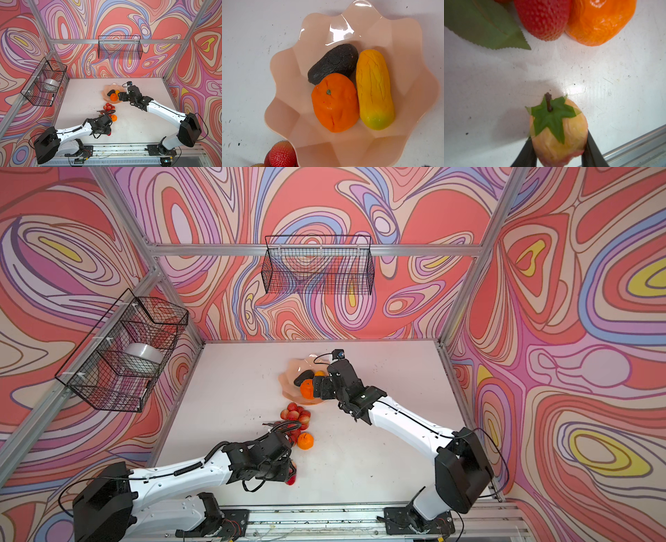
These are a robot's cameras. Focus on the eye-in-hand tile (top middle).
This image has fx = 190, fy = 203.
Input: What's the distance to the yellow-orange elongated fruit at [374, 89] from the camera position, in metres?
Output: 0.257 m
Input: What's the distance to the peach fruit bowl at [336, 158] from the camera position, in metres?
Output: 0.247 m
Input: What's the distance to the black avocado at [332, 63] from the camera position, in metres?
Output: 0.300 m
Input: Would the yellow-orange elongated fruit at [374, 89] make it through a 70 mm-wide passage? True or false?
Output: true
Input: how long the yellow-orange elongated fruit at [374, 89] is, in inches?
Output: 4.4 in
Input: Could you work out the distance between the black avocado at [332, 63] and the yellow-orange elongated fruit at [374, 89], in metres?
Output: 0.080 m
